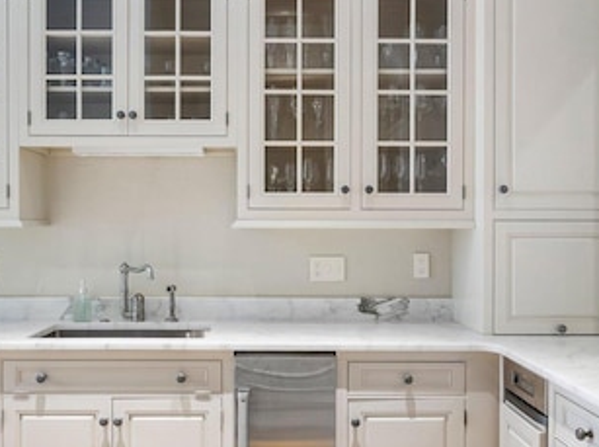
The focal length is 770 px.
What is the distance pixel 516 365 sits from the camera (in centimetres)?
263

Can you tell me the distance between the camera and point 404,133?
3.05 m

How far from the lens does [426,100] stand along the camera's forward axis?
3.05 m

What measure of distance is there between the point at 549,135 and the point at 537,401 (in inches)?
40.8

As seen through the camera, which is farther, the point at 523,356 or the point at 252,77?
the point at 252,77

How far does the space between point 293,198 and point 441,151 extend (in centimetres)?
62

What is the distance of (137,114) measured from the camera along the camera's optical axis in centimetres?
302

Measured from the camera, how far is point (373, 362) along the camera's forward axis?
2.79 metres

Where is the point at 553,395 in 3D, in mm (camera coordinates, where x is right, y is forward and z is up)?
(754, 2290, -511)

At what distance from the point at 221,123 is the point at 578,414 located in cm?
168

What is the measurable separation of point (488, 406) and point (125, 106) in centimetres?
179

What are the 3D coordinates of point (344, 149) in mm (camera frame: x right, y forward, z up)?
(177, 3034, 292)

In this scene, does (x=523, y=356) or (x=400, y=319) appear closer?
(x=523, y=356)

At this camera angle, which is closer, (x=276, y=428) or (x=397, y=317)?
(x=276, y=428)

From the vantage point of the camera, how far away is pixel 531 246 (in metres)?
2.95

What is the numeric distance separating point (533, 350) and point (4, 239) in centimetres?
223

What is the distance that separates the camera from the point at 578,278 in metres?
2.95

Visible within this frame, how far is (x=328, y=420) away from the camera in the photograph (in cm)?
276

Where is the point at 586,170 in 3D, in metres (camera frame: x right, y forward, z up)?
(1.09, 2.93, 0.20)

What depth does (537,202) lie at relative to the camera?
2.94 m

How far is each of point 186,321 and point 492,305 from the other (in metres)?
1.29
